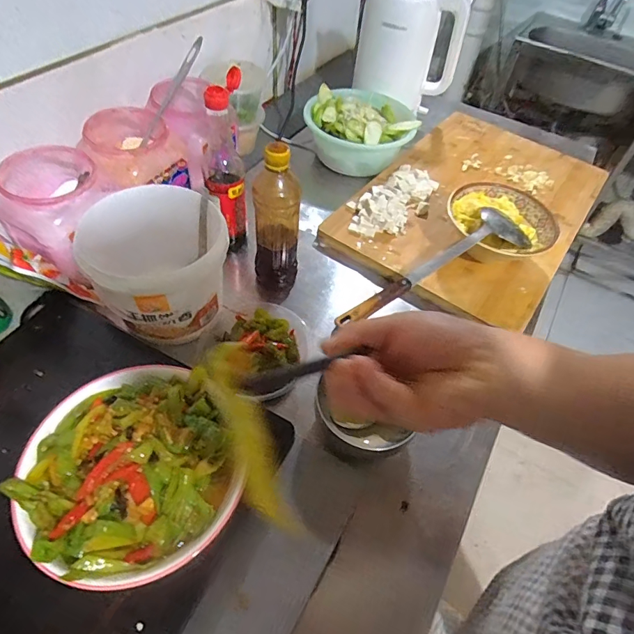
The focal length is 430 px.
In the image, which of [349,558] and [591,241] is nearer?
[349,558]

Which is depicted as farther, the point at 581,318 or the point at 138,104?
the point at 581,318

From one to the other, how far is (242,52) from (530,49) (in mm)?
1018

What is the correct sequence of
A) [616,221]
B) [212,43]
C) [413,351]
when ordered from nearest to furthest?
[413,351]
[212,43]
[616,221]

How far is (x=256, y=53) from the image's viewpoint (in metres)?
0.890

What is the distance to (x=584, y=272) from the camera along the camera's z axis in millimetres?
1792

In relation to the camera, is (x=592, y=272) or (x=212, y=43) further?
(x=592, y=272)

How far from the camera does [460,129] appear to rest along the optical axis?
37.15 inches

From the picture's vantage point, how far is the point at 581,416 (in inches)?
10.65

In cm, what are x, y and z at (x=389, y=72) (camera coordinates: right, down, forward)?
(15.5, -52.6, 92.2)

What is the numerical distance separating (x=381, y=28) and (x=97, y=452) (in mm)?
874

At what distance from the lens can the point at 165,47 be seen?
2.322ft

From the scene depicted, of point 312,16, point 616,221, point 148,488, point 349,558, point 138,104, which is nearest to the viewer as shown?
point 148,488

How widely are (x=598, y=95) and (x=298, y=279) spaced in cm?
140.9

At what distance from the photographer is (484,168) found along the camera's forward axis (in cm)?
85.5

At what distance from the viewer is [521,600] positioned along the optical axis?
0.373 meters

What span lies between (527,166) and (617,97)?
0.912 m

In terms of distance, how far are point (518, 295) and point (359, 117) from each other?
0.449 metres

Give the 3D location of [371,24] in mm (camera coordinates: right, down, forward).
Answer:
(105, -562, 825)

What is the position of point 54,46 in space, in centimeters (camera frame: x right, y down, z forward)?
(-59.3, -61.2, 97.4)

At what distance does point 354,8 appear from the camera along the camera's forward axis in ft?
4.144

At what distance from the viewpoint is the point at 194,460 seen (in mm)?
380

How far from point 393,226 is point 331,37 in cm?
73.2
